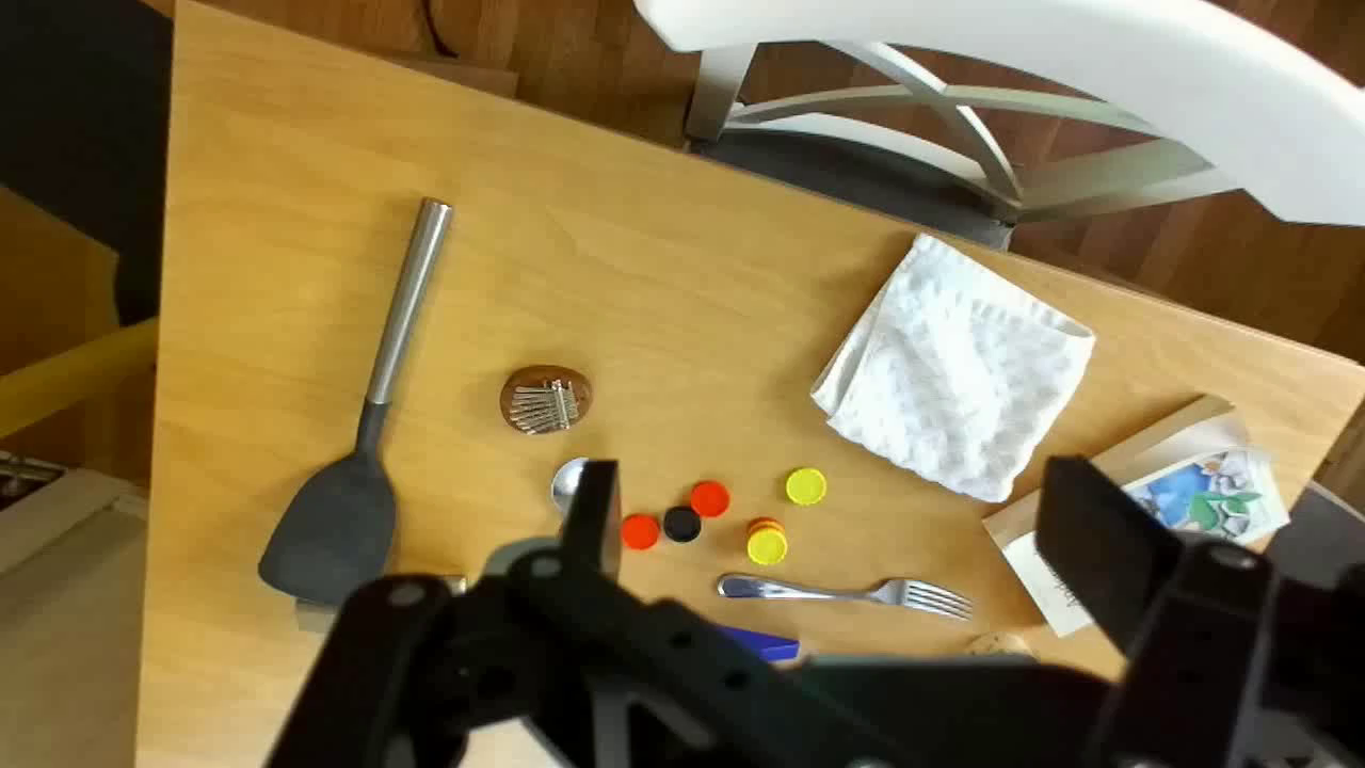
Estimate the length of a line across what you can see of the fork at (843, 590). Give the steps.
Real size: about 21.3 cm
Opposite edges: (720, 578), (971, 603)
Apparent size = sqrt((971 - 720)^2 + (603 - 578)^2) = 252 px
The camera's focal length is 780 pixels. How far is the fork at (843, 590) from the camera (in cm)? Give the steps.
Depth = focal length * real size / apparent size = 780 * 21.3 / 252 = 65.9 cm
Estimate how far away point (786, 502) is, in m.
0.638
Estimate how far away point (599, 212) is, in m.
0.560
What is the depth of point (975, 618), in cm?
67.0
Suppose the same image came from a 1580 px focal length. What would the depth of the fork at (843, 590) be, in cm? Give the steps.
Depth = focal length * real size / apparent size = 1580 * 21.3 / 252 = 133.5 cm
